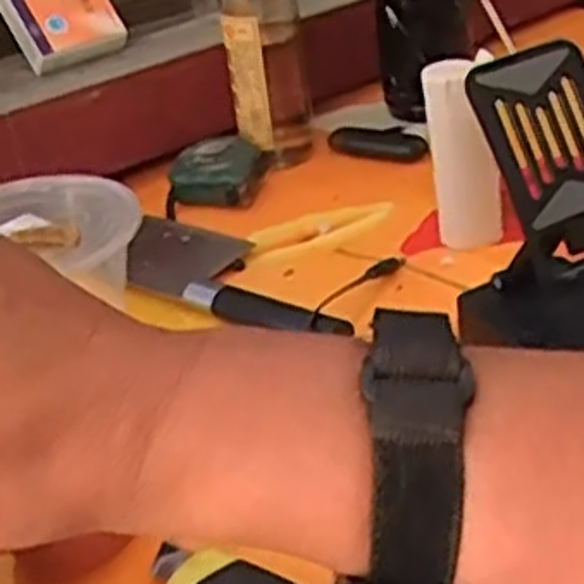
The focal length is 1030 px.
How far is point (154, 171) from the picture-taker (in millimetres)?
808

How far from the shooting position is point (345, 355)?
0.259m

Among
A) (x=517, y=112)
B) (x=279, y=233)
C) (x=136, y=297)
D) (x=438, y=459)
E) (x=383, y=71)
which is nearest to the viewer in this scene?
(x=438, y=459)

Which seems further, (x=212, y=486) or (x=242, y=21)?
(x=242, y=21)

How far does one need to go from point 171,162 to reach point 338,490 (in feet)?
1.937

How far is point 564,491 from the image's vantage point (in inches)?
9.23

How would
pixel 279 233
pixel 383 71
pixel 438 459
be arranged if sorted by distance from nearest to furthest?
pixel 438 459, pixel 279 233, pixel 383 71

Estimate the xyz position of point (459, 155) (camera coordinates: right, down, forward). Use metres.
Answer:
(0.105, -0.086, 0.645)

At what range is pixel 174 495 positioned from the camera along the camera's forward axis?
24.9 cm

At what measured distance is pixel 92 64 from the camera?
808 mm

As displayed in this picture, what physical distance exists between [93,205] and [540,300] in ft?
0.898

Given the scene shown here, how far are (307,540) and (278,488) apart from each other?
0.050 ft

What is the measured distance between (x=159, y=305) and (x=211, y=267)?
63mm

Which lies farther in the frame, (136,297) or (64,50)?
(64,50)

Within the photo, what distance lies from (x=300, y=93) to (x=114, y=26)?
0.157m

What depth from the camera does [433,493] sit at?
0.793 feet

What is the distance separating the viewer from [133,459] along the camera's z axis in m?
0.248

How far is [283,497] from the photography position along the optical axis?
246mm

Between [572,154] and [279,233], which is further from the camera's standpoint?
[279,233]

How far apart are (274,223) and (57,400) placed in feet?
1.696

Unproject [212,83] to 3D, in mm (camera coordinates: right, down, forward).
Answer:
(-62, -164, 804)

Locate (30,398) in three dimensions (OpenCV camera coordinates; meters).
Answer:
(-0.060, 0.024, 0.243)

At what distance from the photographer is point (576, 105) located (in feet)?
1.636
